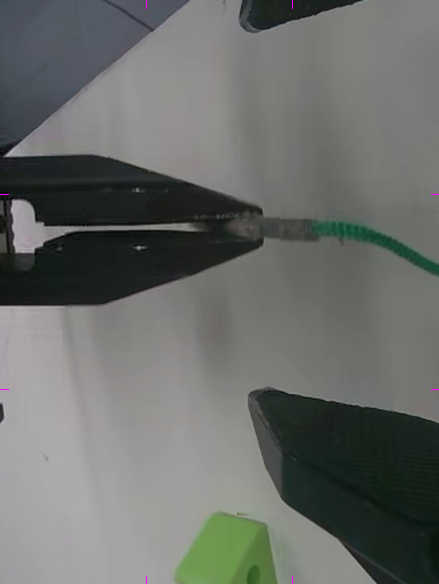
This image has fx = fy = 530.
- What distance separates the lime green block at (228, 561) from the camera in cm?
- 20 centimeters, roughly.
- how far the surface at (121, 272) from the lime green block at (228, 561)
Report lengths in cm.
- The distance is about 14 centimeters.
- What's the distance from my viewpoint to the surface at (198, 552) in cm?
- About 22 centimeters.
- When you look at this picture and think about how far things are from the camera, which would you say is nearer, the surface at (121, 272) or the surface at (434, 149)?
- The surface at (121, 272), by the look of it.
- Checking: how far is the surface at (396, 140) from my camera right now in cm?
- Around 15 centimeters.
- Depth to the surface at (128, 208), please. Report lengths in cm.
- Depth: 11 centimeters.
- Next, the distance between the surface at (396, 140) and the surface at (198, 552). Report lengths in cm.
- Around 17 centimeters, point to point.
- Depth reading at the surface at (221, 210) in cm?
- Looks like 12 centimeters.
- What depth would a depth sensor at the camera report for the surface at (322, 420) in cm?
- 9 centimeters from the camera.
